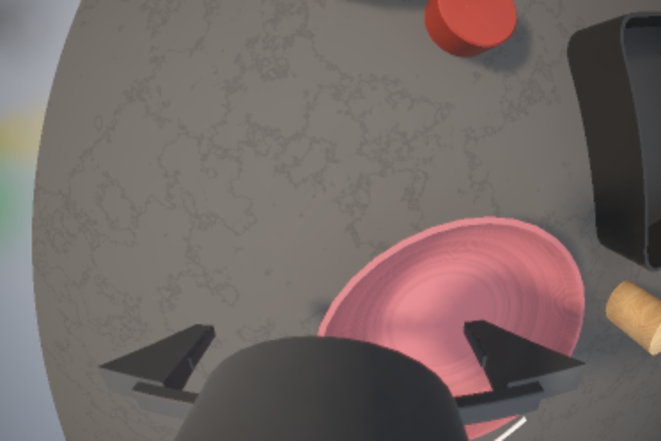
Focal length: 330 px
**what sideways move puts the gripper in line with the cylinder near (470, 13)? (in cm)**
right by 6 cm

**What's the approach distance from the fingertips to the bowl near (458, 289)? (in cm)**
approximately 6 cm

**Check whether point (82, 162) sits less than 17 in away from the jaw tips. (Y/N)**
Y

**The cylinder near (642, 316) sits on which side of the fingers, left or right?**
right

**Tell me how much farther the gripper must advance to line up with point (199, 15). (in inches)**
approximately 2 in

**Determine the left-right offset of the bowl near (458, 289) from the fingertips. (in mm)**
right by 71 mm

